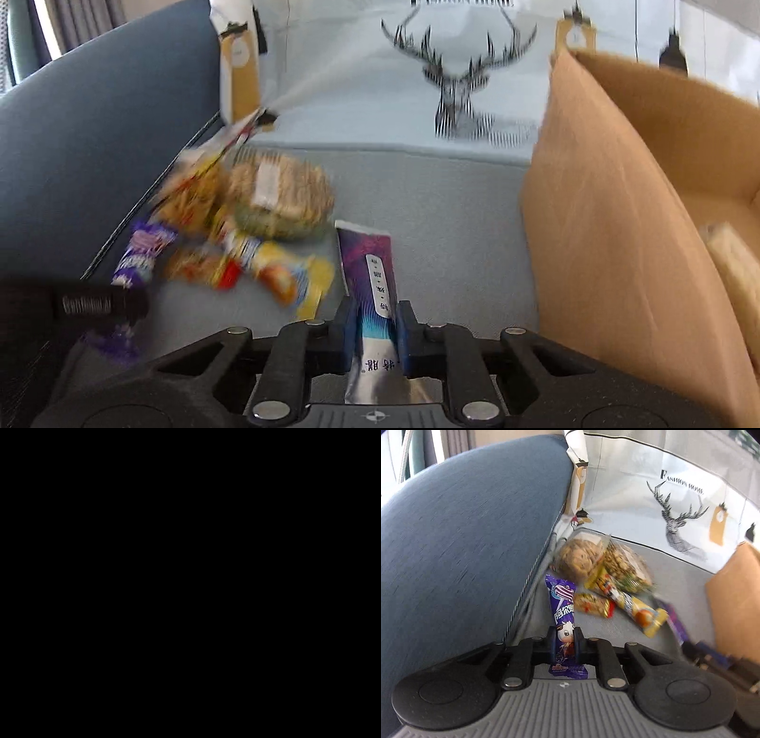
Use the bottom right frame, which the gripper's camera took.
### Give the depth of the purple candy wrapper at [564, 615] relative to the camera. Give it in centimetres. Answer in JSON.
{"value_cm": 14.9}

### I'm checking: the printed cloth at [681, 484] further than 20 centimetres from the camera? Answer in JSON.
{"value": true}

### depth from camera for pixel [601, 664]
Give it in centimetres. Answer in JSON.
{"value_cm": 7.4}

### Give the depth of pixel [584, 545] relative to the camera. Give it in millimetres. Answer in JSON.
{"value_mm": 213}

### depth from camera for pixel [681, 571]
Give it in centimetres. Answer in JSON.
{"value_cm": 28.3}

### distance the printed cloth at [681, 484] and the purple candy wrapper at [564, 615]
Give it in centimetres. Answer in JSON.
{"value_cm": 43.3}

